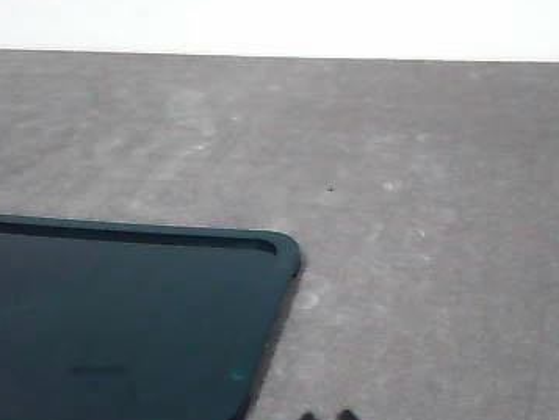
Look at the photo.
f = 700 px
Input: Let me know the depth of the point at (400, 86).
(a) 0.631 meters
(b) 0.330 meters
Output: (a) 0.631 meters
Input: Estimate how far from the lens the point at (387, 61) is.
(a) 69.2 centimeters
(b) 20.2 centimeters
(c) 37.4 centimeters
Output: (a) 69.2 centimeters
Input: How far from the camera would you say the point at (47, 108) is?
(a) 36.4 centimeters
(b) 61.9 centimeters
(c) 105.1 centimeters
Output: (b) 61.9 centimeters
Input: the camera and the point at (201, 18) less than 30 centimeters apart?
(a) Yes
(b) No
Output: (b) No
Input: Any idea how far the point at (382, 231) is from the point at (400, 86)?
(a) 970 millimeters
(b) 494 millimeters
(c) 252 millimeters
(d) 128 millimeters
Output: (c) 252 millimeters
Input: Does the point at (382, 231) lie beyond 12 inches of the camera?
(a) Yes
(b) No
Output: (a) Yes
